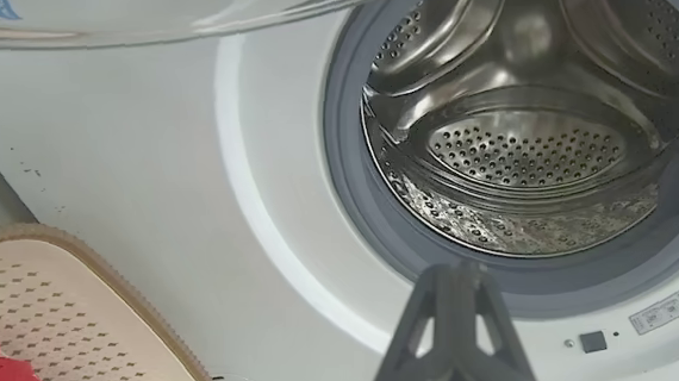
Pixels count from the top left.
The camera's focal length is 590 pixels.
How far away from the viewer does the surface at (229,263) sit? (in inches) Approximately 22 in.
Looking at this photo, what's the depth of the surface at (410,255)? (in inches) Approximately 21 in.
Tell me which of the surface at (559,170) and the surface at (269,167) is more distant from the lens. The surface at (559,170).
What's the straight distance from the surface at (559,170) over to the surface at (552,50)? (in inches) Approximately 7 in.
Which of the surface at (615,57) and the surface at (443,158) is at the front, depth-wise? The surface at (615,57).
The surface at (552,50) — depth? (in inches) Approximately 30 in.
